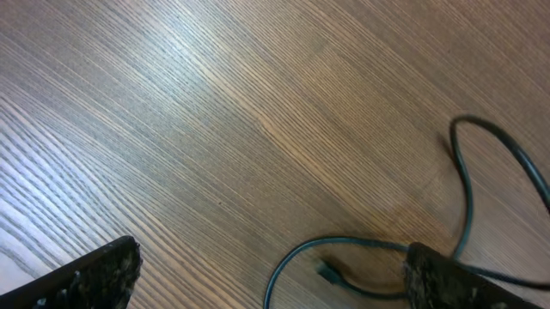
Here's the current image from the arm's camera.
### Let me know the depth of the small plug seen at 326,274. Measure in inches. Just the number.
10

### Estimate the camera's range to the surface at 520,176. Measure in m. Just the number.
0.27

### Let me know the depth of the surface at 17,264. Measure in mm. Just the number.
244

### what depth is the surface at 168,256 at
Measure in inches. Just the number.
10

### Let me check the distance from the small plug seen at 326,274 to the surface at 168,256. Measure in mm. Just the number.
149

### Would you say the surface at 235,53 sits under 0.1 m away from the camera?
no

